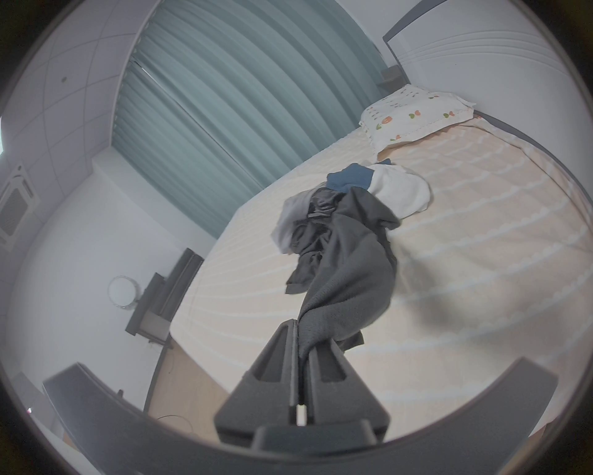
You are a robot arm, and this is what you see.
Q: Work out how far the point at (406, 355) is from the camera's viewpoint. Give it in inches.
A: 6.8 in
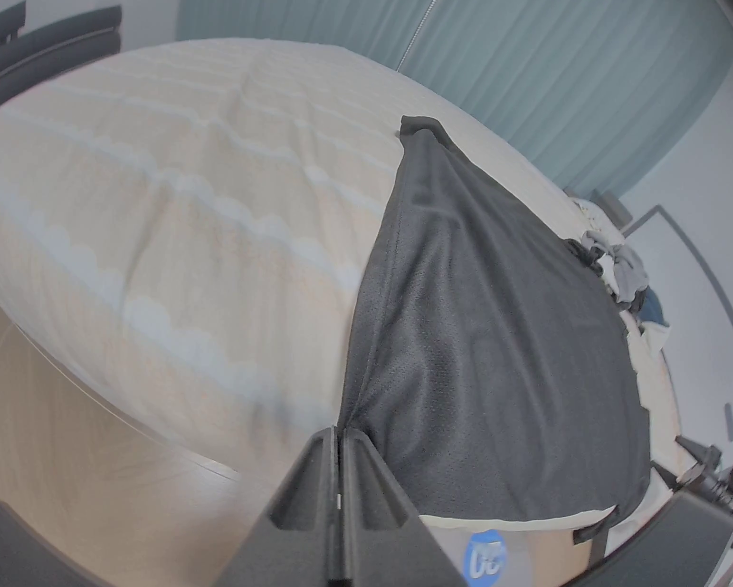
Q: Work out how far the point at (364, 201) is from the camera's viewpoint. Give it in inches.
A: 7.2 in
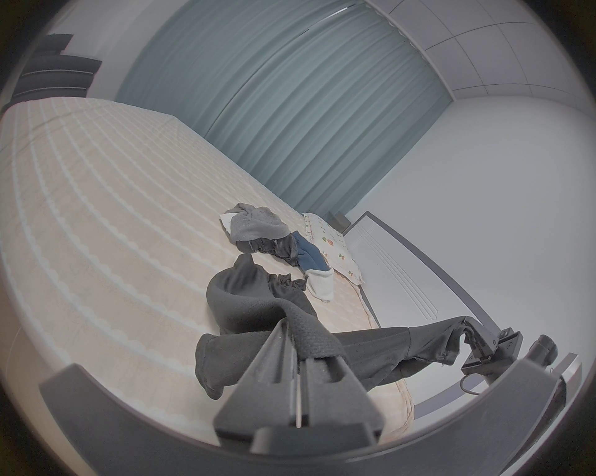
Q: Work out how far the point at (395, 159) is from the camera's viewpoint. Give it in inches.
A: 60.2 in
